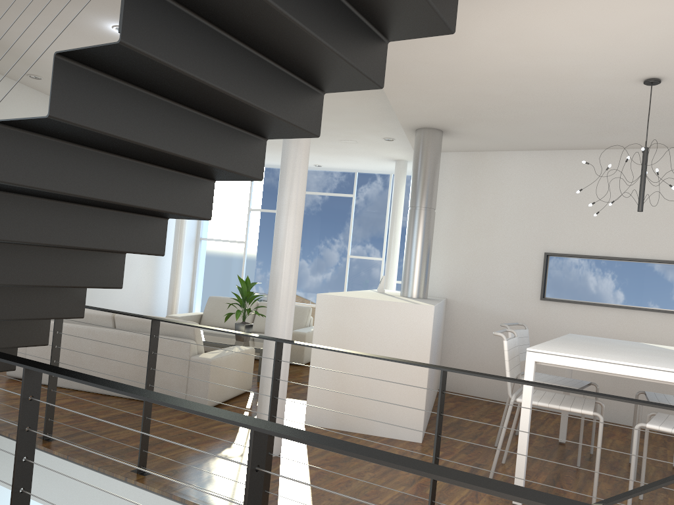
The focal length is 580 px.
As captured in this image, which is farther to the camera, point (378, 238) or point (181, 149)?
point (378, 238)

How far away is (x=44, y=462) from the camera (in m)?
2.87

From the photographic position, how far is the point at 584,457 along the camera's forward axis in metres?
3.59

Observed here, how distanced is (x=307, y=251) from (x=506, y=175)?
12.5ft

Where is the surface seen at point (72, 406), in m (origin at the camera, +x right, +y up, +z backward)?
(-1.66, -0.87, -3.66)

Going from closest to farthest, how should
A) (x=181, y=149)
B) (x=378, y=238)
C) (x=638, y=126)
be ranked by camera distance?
(x=181, y=149) → (x=638, y=126) → (x=378, y=238)

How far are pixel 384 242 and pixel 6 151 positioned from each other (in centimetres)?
665

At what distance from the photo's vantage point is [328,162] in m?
7.68

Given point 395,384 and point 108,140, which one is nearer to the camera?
point 108,140

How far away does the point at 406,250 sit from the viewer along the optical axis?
468 cm

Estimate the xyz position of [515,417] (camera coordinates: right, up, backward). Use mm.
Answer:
(1009, -848, -3293)

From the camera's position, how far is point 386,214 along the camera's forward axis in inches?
321

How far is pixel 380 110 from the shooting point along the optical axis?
501cm

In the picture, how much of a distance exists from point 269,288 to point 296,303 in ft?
17.4

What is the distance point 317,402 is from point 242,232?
5251mm

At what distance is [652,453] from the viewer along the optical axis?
151 inches

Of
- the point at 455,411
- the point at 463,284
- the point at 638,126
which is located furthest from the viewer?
the point at 463,284

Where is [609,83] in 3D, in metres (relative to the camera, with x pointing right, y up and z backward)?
(1.54, 1.04, -3.29)

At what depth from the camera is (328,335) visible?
12.2 ft

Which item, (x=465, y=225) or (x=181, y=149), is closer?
(x=181, y=149)

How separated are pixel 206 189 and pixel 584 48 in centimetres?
196

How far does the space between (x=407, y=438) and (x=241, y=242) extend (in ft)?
18.1

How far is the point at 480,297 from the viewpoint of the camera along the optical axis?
5222 mm
